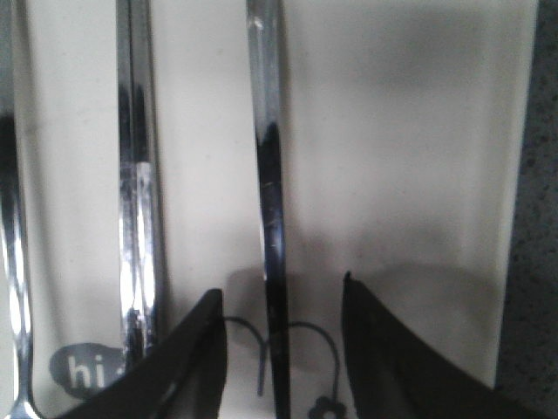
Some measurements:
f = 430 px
Ignoring the half of the frame that the spoon at (26,401) is in, which half remains to look at, left or right?
Answer: Right.
Does the part of the white plate at (405,91) lie within pixel columns width / 2 to width?
Answer: Yes.
